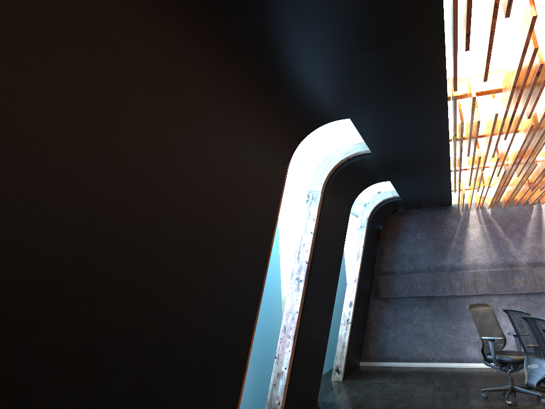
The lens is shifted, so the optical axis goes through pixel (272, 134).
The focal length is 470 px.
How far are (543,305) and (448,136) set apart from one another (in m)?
5.80

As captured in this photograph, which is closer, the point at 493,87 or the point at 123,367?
the point at 123,367

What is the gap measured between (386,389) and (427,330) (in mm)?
2408

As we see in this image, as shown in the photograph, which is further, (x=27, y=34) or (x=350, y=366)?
(x=350, y=366)

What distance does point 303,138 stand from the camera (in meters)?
4.49

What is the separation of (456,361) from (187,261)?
803cm

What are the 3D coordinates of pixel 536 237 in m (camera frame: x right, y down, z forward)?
(5.13, 2.01, 9.08)

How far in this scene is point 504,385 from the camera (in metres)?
6.57

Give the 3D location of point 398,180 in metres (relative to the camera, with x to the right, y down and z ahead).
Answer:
(1.91, 0.70, 7.09)

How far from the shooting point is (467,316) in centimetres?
910

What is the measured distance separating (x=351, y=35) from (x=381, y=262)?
7947 mm

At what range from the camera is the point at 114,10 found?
2.15m

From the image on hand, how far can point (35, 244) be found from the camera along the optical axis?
192 centimetres

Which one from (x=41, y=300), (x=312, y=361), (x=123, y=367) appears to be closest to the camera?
(x=41, y=300)

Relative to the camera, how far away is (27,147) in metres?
1.84

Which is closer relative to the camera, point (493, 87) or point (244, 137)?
point (244, 137)

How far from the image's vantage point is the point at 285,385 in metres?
5.22

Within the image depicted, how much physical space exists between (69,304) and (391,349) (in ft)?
28.7

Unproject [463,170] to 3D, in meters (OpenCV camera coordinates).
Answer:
(2.79, 0.52, 6.83)

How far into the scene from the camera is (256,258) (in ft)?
13.2

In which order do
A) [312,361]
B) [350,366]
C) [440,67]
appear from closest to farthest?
[440,67], [312,361], [350,366]

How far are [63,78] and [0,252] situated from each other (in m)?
0.73

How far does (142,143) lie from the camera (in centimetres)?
248
